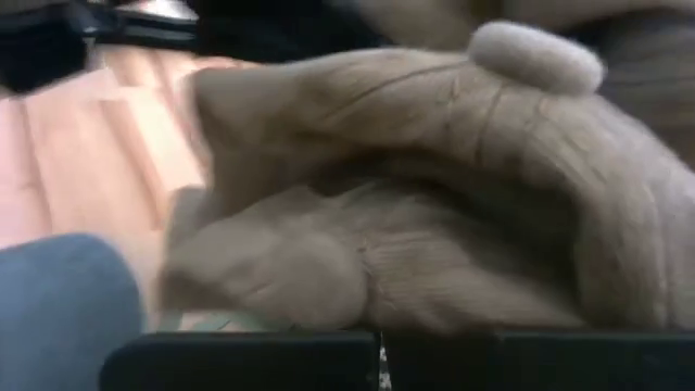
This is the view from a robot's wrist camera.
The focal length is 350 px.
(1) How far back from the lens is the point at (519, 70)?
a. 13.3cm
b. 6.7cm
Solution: b
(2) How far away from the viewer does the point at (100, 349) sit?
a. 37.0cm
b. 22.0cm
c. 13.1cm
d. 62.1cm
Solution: b
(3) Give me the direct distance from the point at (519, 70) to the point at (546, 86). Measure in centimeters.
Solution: 0.6cm
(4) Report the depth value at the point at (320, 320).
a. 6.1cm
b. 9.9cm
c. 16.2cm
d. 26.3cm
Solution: a
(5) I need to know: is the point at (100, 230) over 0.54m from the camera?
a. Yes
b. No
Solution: b
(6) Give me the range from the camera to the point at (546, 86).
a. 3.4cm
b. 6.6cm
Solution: b
